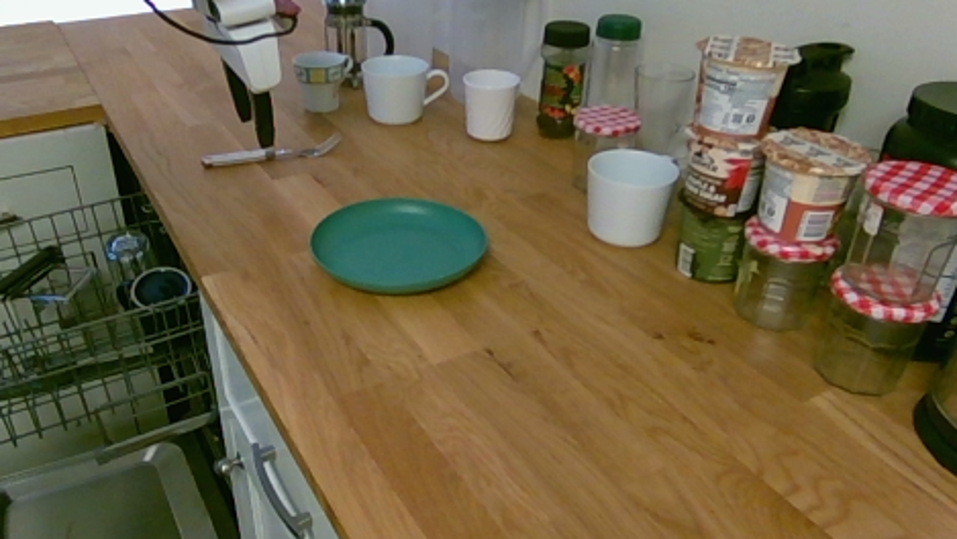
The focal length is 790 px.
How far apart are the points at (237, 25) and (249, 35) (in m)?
0.018
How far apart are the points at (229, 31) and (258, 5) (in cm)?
4.3
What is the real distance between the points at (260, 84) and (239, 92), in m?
0.155
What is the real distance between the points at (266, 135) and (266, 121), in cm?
2.1
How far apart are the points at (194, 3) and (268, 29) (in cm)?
10.3
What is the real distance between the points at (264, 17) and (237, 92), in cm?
18.4
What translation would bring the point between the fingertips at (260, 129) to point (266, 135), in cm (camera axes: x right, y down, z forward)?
1.7, 1.7, -4.7
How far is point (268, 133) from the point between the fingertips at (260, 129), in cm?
5.4
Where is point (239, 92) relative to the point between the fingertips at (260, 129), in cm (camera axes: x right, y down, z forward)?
-2.8, -4.9, 0.1
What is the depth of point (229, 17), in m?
0.868
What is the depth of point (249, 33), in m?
0.883
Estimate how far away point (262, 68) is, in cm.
90.2
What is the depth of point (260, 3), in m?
0.876
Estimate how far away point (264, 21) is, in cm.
89.1
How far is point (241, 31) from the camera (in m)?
0.881
